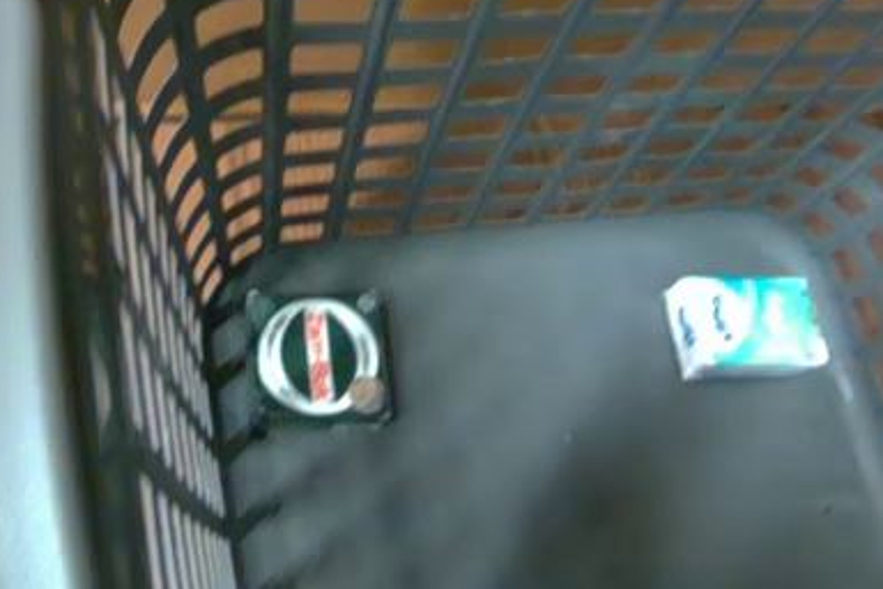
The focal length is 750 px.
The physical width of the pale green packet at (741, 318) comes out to 2.1 inches.
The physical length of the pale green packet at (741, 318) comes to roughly 3.1 inches.
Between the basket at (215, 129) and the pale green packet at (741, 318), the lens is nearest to the basket.
